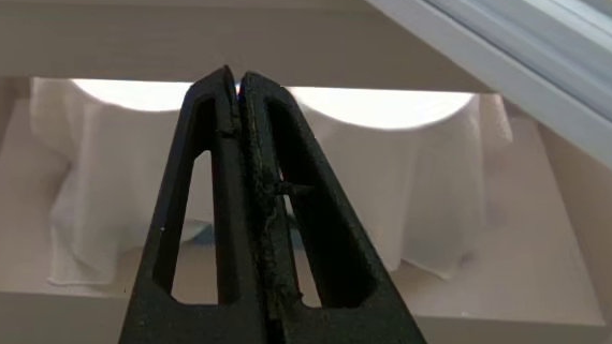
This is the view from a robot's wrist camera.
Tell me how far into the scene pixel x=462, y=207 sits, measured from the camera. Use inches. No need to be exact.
34 in or so.
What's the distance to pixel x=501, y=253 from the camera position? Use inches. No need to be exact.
I'd estimate 38 in.
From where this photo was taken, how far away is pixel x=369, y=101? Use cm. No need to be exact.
I'd estimate 77 cm.
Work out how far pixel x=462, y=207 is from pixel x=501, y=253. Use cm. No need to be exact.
My estimate is 14 cm.
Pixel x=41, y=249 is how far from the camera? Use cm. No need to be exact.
Roughly 88 cm from the viewpoint.
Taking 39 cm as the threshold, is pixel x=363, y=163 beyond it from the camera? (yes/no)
yes
